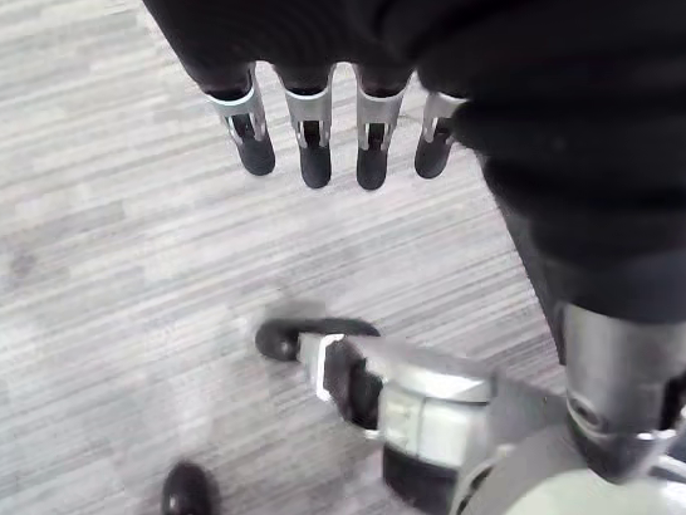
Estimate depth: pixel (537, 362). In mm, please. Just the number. 616
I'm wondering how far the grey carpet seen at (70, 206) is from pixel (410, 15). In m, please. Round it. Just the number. 0.71
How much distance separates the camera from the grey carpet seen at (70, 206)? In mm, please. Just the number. 621
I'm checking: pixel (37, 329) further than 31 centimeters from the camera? Yes.
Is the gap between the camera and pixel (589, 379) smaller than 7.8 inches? Yes.
